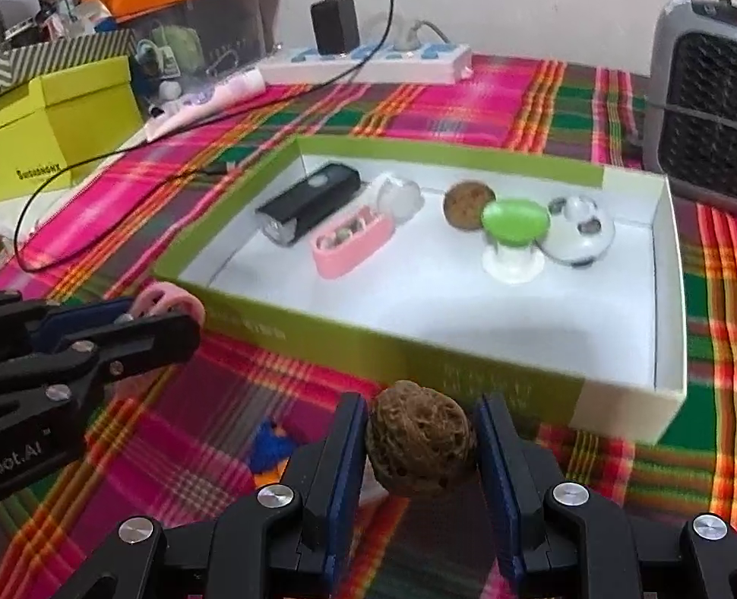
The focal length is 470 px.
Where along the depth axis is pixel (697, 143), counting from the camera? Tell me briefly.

Around 21.8 centimetres.

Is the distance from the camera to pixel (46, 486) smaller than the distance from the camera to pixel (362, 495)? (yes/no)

No

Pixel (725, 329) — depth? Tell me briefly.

The depth is 17.9 centimetres.

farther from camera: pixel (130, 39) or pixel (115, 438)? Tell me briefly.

It's pixel (130, 39).

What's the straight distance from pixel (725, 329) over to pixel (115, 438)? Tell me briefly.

I'd say 30.2 centimetres.

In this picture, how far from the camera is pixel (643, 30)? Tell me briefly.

Roughly 43.2 centimetres from the viewpoint.

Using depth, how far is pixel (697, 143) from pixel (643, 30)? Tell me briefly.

Roughly 34.8 centimetres.

